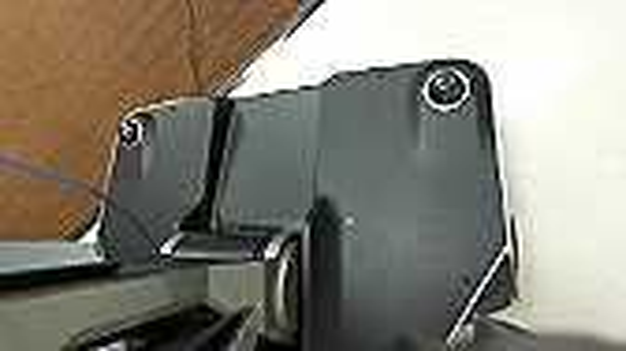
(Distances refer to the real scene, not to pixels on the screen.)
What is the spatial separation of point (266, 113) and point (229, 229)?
20.3 centimetres

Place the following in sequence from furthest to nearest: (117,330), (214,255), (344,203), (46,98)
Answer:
1. (46,98)
2. (344,203)
3. (214,255)
4. (117,330)

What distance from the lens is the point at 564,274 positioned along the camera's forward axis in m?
0.567

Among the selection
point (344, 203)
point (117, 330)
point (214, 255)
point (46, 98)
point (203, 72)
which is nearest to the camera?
point (117, 330)

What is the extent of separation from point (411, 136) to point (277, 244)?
0.219 meters

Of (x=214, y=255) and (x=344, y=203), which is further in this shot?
(x=344, y=203)

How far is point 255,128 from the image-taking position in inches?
22.58

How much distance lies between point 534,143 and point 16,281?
2.400 feet

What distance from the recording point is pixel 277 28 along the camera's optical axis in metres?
0.853

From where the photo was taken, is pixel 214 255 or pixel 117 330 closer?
pixel 117 330

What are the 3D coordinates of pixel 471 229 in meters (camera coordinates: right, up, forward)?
(0.185, -0.063, 0.390)

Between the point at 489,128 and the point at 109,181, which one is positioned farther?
the point at 109,181

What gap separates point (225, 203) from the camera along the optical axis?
0.546 m

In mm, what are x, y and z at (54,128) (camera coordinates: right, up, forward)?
(-813, 147, 1057)

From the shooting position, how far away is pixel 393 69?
461 mm

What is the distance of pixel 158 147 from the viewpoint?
594 mm

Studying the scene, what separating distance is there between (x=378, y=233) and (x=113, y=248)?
0.458 metres

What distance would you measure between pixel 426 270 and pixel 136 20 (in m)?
1.026

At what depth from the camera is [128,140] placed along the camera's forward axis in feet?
2.003

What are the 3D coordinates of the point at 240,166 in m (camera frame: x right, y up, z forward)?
(-0.119, 0.015, 0.560)

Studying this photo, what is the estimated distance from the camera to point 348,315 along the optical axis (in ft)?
1.337

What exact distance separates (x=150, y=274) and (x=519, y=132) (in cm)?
64.5

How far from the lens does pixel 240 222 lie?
525 millimetres
